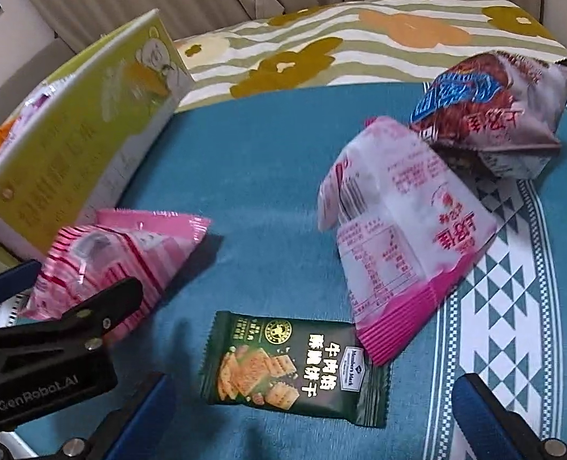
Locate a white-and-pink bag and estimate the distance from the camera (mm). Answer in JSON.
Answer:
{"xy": [395, 229], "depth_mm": 135}

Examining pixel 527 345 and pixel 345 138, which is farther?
pixel 345 138

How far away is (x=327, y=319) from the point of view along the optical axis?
0.16 m

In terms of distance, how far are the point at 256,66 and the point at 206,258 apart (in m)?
0.73

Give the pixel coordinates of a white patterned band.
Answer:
(481, 346)

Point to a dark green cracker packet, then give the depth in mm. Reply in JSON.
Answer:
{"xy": [294, 368], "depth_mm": 141}

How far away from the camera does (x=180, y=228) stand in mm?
196

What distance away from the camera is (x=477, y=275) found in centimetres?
14.5

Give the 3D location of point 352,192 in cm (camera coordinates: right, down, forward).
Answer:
(2.8, -1.6, 13.4)

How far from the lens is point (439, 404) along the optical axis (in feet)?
0.38

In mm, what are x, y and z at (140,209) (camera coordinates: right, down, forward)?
(-124, -21, 266)

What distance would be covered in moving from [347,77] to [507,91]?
0.48 meters

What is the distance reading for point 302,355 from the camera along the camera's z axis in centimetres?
14.4

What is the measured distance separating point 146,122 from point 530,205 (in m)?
0.34

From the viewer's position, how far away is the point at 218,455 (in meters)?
0.13

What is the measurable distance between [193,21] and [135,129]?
1297 mm

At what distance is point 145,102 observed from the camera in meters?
0.30

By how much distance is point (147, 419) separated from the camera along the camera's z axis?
0.08 metres

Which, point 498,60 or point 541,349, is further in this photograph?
point 498,60

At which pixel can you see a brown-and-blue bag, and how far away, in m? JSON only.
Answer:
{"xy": [493, 112], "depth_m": 0.124}

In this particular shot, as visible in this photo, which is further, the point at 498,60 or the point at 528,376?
the point at 498,60
